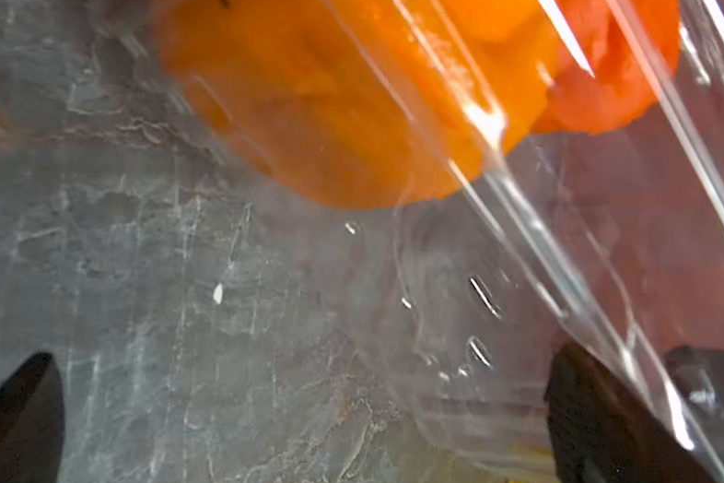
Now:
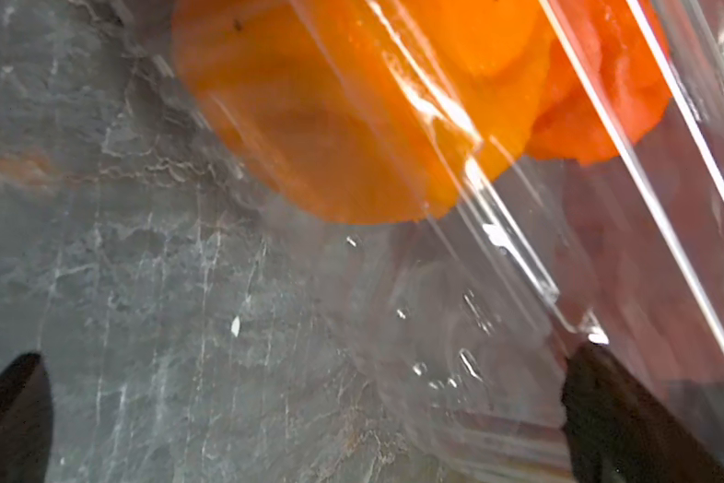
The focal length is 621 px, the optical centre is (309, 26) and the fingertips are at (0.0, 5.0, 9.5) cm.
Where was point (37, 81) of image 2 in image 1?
out of view
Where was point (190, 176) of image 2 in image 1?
[166, 137]
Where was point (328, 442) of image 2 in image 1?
[318, 411]
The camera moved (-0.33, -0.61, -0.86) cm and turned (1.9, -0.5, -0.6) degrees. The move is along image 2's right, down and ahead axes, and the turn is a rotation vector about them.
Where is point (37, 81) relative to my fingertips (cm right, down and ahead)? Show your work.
In image 1: out of view, so can't triangulate
Depth: about 12.0 cm
Right of the camera = (x - centre x) * depth / focal length = (37 - 309) * 12.0 / 621 = -5.3 cm
Down from the camera = (y - centre y) * depth / focal length = (81 - 26) * 12.0 / 621 = 1.1 cm
Offset = (right, down, depth) - fingertips = (-5.3, 1.1, 12.0) - (0.0, 5.0, 9.5) = (-5.3, -3.9, 2.5) cm
Is that point where the fingertips would close? no
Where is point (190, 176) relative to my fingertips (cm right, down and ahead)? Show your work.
In image 1: (166, 137)
Lens distortion: small
Without the rotation = (166, 137) rotated by (-1.9, 0.5, 0.6) degrees = (170, 157)
Parallax in x = 170 - 190 = -20 px
Pixels from centre = 170 - 309 = -139 px
Depth = (focal length * move right - pixels from centre * move ahead) / parallax = (621 * (-0.33) - (-139) * (-0.86)) / (-20) = (-204.93 - 119.54) / (-20) = -324.47 / (-20) = 16.2 cm
Right of the camera: about -3.1 cm
Down from the camera: about 3.7 cm
Offset = (right, down, depth) - fingertips = (-3.1, 3.7, 16.2) - (0.0, 5.0, 9.5) = (-3.1, -1.3, 6.7) cm
Is that point where the fingertips would close? no
